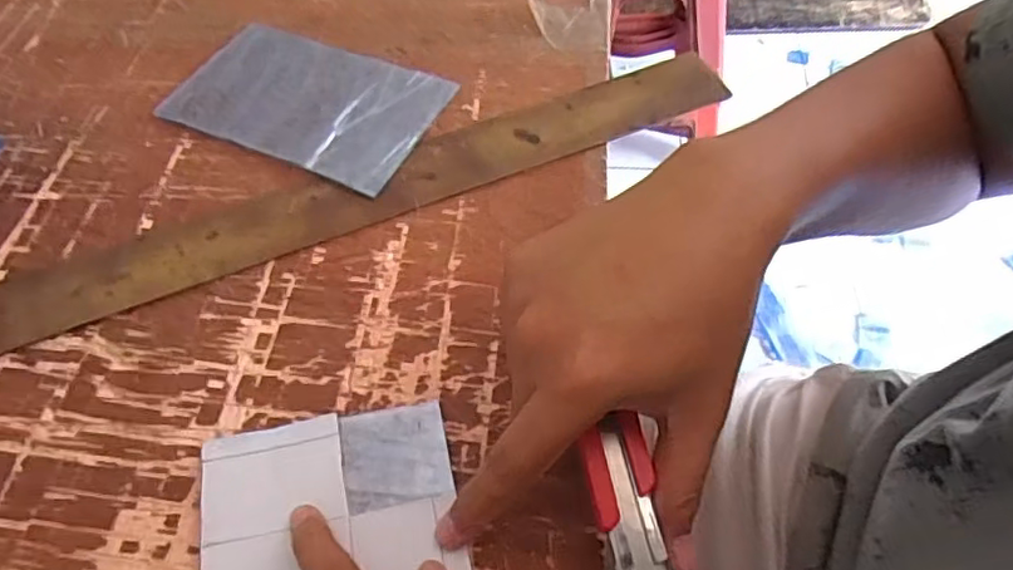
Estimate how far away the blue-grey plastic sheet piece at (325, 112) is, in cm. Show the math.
Endpoints: (156, 114), (457, 87)
Real span ≈ 19.5 cm
Span in the image = √((457 − 156)² + (114 − 87)²) = 302 px
Focal length ≈ 730 px
Distance = focal length × real span ÷ span in the image = 730 × 19.5 ÷ 302 = 47.1 cm
